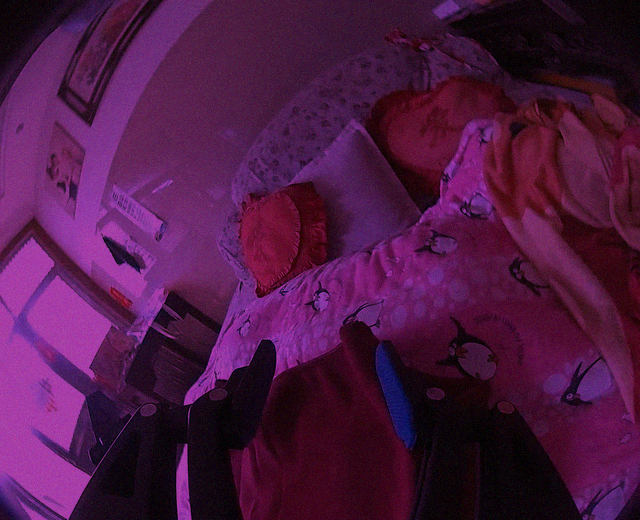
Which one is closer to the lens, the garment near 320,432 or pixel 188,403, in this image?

the garment near 320,432

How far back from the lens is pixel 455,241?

23.8 cm

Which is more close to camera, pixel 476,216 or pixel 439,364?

pixel 439,364

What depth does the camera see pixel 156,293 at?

171.1 cm

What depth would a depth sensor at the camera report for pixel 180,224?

131.7 cm

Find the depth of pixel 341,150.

62.6 cm

